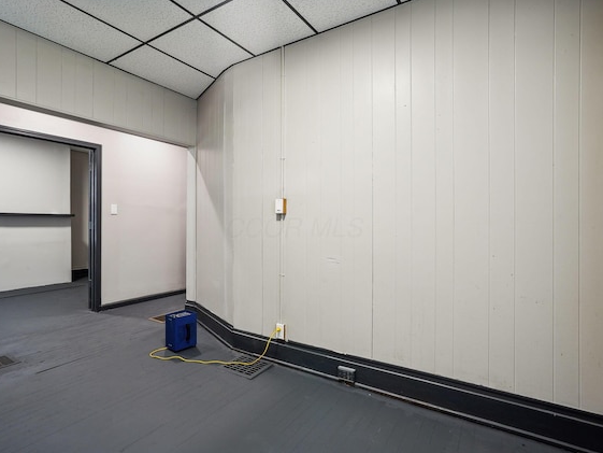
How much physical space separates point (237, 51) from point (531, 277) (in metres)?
2.59

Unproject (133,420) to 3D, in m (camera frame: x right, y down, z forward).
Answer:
(-0.94, 1.08, 1.73)

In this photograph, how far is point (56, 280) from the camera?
517cm

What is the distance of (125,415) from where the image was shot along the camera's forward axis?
1.76m

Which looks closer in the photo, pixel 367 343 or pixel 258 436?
pixel 258 436

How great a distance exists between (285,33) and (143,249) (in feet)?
11.5

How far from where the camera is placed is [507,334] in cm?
172

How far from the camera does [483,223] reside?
1.78 meters

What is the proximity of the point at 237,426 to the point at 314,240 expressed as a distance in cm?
127

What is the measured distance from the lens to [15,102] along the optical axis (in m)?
2.26

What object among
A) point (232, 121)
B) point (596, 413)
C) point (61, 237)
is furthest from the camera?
point (61, 237)

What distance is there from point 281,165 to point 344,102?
67cm

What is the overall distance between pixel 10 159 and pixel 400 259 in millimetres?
5825

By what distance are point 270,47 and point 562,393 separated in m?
2.91

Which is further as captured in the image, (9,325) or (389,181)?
(9,325)

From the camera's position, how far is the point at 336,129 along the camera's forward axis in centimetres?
224

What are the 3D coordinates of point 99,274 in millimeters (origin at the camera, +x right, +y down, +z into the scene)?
(-2544, 608, 3874)

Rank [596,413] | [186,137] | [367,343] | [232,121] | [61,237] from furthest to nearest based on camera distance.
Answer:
[61,237]
[186,137]
[232,121]
[367,343]
[596,413]

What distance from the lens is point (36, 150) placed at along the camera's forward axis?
490 centimetres

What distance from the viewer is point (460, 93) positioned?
6.01ft

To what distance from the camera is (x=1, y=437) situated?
5.13 feet

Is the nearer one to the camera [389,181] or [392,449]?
[392,449]

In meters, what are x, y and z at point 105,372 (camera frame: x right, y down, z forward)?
(-1.44, 1.08, 2.27)
